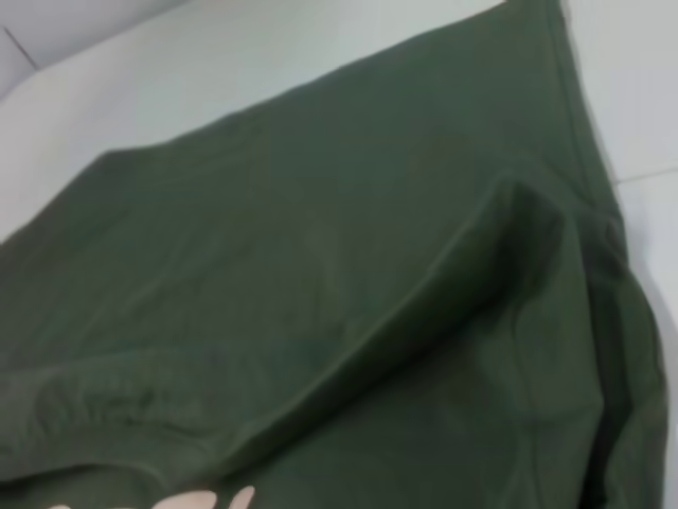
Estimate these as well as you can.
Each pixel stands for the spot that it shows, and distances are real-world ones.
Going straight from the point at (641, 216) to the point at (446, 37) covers 264 millimetres.
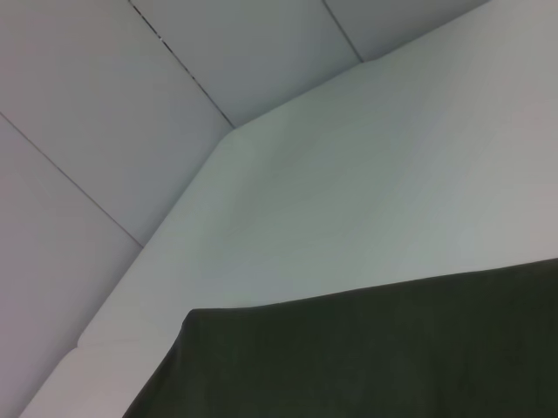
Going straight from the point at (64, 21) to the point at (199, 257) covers 544 millimetres.
